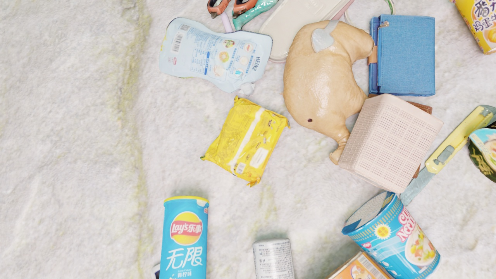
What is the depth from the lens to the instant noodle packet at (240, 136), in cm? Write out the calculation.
Edge pixels: (264, 108), (228, 172)
Real size parallel to the image plane ≈ 12.1 cm
Size in pixels = √((264 − 228)² + (172 − 108)²) = 73 px
Focal length ≈ 360 px
Distance from the camera = focal length × real size ÷ size in pixels = 360 × 12.1 ÷ 73 = 59.7 cm
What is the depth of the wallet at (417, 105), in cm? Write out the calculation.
Edge pixels: (368, 93), (416, 178)
Real size parallel to the image plane ≈ 15.4 cm
Size in pixels = √((416 − 368)² + (178 − 93)²) = 98 px
Distance from the camera = focal length × real size ÷ size in pixels = 360 × 15.4 ÷ 98 = 56.6 cm
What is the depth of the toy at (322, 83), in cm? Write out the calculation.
Edge pixels: (335, 20), (336, 164)
Real size parallel to the image plane ≈ 23.0 cm
Size in pixels = √((336 − 335)² + (164 − 20)²) = 144 px
Distance from the camera = focal length × real size ÷ size in pixels = 360 × 23.0 ÷ 144 = 57.5 cm
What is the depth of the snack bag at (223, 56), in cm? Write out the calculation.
Edge pixels: (161, 45), (265, 67)
Real size parallel to the image plane ≈ 18.5 cm
Size in pixels = √((265 − 161)² + (67 − 45)²) = 106 px
Distance from the camera = focal length × real size ÷ size in pixels = 360 × 18.5 ÷ 106 = 62.8 cm
